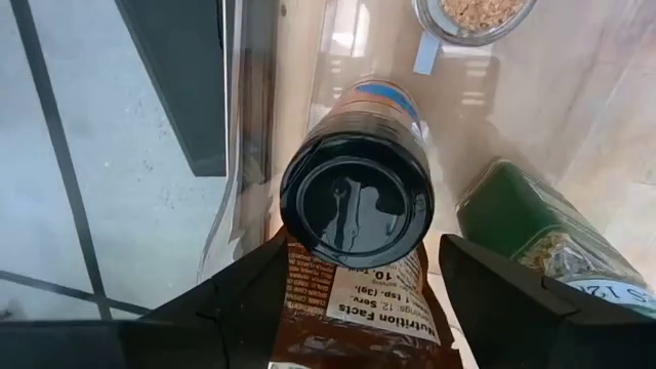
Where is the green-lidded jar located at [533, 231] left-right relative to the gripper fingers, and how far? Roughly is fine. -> right: 7 centimeters
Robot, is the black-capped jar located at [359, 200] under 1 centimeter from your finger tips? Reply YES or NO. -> NO
